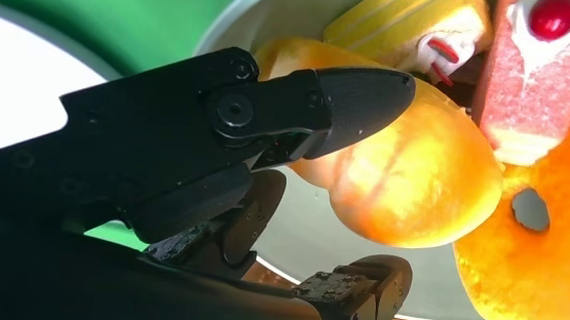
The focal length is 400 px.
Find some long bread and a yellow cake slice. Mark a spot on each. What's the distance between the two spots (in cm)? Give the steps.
Long bread: at (415, 173), depth ≈ 12.3 cm
Yellow cake slice: at (415, 16), depth ≈ 14.2 cm
Offset in the image plane ≈ 5.9 cm
Depth offset = 14.2 - 12.3 = 1.9 cm
Straight-line distance = sqrt(offset in the image plane^2 + depth offset^2) = sqrt(5.9^2 + 1.9^2) = 6.2 cm
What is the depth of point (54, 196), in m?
0.064
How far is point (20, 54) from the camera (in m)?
0.242
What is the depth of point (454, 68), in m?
0.151
